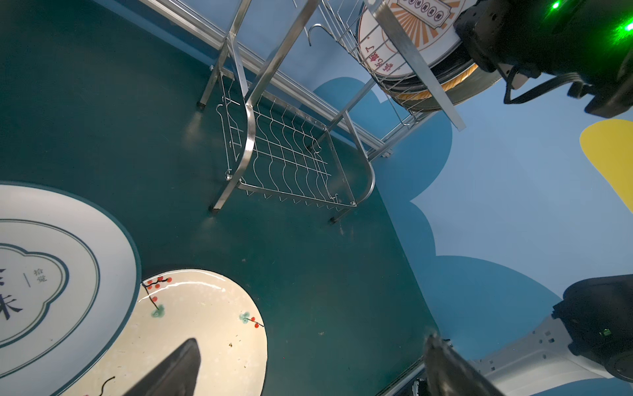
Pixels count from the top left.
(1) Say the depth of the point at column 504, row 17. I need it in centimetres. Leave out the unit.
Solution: 19.6
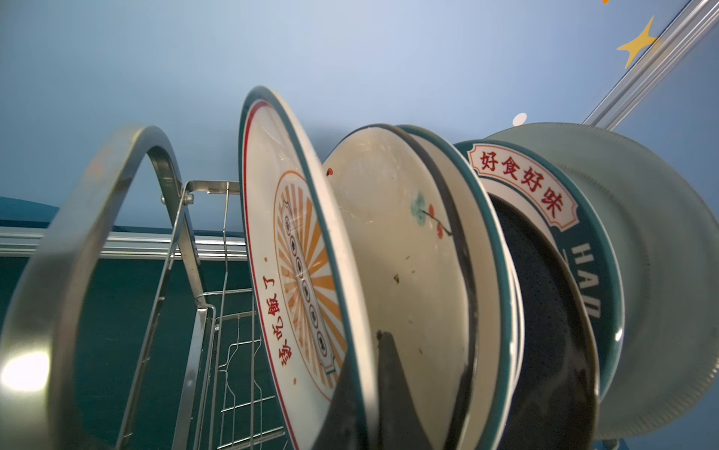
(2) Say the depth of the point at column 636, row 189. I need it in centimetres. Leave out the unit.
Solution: 16.1
